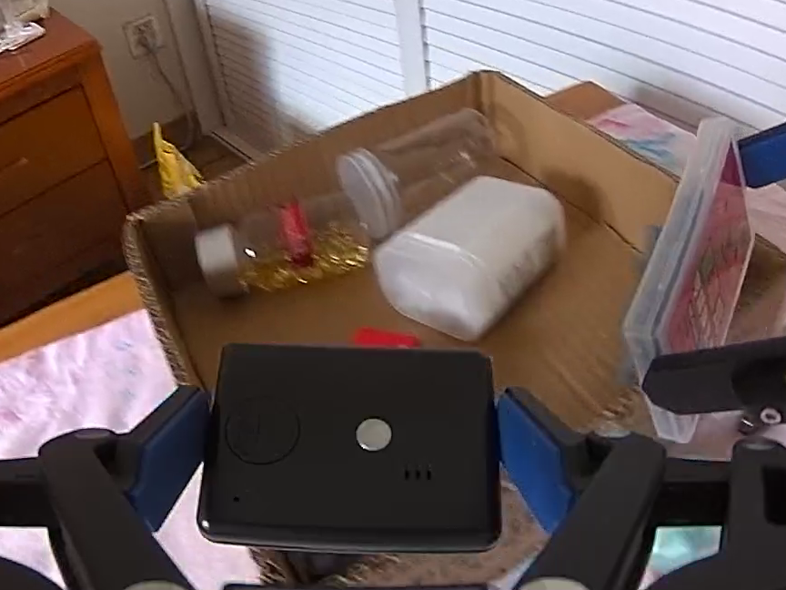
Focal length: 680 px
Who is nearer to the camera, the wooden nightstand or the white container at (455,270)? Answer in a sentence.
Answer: The white container is closer.
